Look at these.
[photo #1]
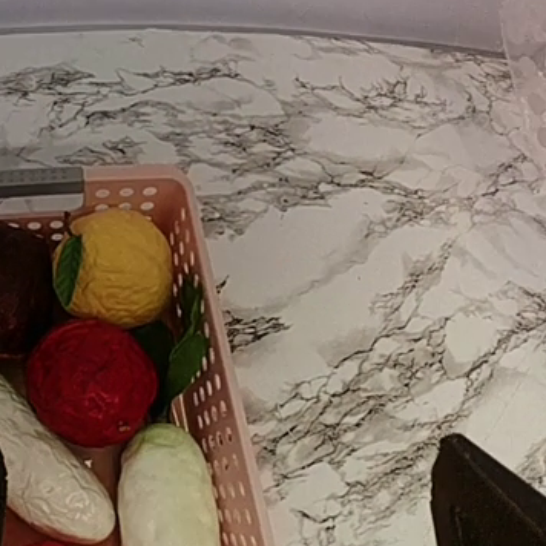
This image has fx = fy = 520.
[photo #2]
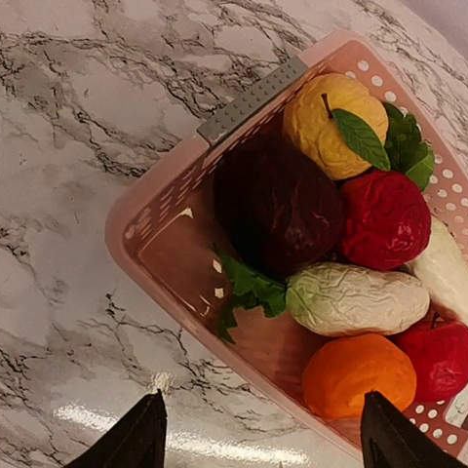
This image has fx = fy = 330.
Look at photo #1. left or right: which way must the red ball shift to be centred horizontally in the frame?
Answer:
right
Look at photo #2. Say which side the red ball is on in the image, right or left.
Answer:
right
